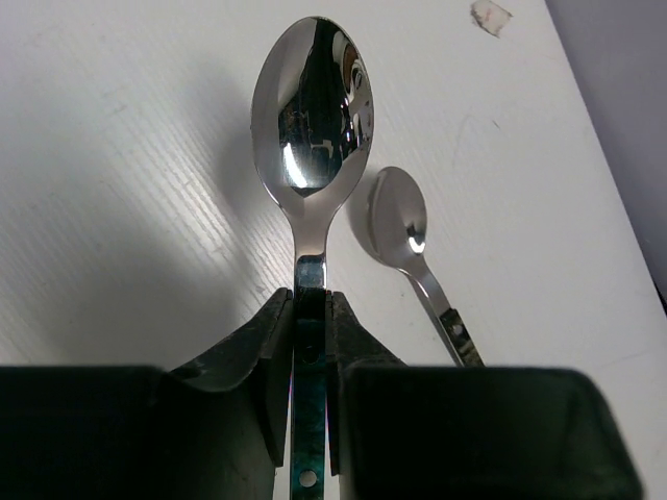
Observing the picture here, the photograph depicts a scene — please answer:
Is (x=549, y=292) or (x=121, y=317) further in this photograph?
(x=549, y=292)

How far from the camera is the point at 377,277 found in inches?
9.47

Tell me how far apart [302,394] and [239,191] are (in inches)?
4.83

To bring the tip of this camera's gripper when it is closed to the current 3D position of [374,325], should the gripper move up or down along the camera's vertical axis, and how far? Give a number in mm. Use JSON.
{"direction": "down", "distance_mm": 25}

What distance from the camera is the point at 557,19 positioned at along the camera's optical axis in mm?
282

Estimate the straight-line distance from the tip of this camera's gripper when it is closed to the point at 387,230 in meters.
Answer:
0.08

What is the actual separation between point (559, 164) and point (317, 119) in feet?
0.76

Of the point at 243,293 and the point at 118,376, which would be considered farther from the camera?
the point at 243,293

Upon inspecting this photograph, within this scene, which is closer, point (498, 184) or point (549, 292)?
point (498, 184)

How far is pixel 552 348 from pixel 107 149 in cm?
30.9

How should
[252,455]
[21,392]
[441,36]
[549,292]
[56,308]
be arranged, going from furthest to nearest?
[549,292]
[441,36]
[56,308]
[252,455]
[21,392]

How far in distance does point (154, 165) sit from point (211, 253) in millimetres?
50

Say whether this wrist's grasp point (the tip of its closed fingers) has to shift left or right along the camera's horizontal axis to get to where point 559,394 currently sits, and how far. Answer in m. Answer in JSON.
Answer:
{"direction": "right", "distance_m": 0.024}

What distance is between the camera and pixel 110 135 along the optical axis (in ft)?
0.62

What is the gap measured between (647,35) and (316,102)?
0.25 metres

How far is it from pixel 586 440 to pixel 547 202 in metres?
0.29

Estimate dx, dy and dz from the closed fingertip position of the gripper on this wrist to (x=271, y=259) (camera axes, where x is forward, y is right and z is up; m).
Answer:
(0.068, -0.023, 0.014)

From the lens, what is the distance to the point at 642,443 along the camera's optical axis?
33.5cm

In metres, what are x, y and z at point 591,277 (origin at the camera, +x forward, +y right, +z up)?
(0.304, 0.200, -0.018)

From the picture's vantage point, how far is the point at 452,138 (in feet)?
0.83

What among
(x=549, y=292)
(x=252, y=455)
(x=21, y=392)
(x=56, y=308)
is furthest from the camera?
(x=549, y=292)

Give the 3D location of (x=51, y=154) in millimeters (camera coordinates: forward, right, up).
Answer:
(180, -122, 44)

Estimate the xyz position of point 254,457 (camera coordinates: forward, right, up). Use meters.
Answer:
(0.070, -0.012, -0.035)

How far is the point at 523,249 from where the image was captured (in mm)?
279

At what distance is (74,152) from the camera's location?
0.601 ft

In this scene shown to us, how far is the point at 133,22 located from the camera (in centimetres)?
18.9

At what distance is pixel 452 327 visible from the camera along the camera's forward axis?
251mm
